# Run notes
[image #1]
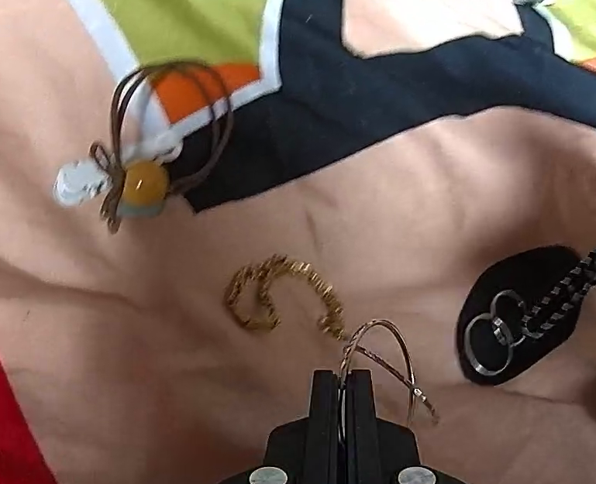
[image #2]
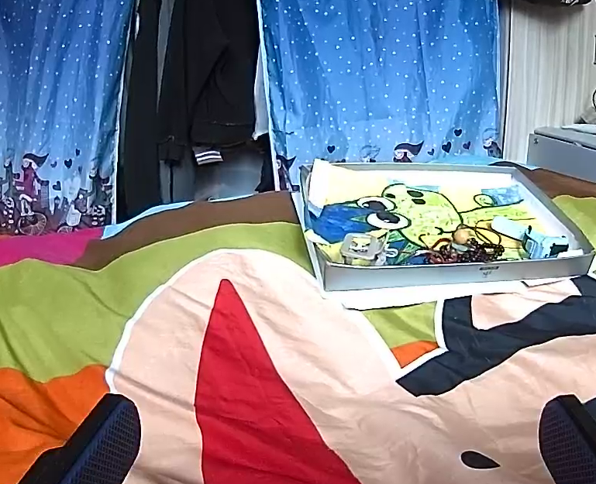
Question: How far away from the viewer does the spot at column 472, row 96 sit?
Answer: Somewhere near 119.3 centimetres.

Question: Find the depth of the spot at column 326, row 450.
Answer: The camera is 34.5 centimetres from the spot at column 326, row 450.

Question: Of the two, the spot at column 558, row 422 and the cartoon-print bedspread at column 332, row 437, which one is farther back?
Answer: My answer is the cartoon-print bedspread at column 332, row 437.

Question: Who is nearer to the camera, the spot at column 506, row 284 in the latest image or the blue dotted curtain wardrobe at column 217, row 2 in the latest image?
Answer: Looks like the spot at column 506, row 284 in the latest image.

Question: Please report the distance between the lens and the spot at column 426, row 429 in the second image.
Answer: It's roughly 35.1 centimetres from the lens.

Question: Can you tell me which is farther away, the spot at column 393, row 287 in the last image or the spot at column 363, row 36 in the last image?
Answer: The spot at column 363, row 36 in the last image, by depth.

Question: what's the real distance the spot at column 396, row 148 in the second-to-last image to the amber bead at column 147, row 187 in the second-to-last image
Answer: About 11.4 centimetres.

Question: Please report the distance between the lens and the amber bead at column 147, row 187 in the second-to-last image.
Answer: The camera is 16.7 centimetres from the amber bead at column 147, row 187 in the second-to-last image.

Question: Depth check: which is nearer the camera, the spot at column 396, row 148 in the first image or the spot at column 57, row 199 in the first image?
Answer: It looks like the spot at column 57, row 199 in the first image is nearer.

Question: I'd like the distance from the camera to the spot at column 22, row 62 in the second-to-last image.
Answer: It's about 16.6 centimetres away.

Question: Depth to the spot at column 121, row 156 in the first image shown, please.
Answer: The camera is 18.5 centimetres from the spot at column 121, row 156 in the first image shown.

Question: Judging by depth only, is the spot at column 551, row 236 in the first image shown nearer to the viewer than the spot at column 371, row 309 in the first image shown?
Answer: no

